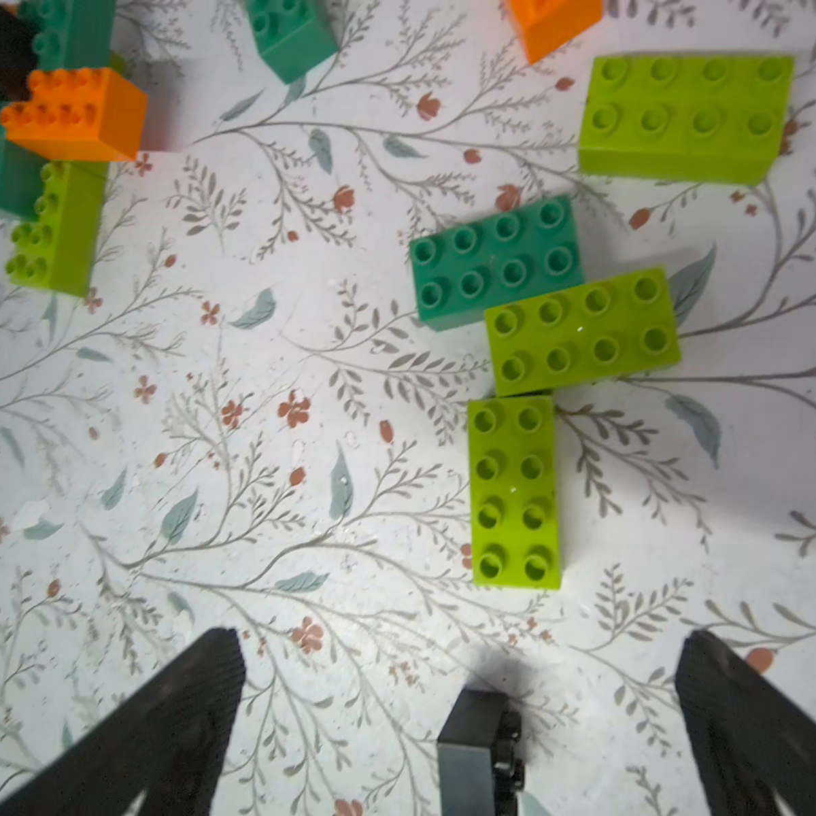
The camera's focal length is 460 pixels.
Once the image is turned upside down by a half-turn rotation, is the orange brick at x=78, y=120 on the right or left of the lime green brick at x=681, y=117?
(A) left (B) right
B
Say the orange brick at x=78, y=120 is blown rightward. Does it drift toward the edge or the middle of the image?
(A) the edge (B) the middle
B
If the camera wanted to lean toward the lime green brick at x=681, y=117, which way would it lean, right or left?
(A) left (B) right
B
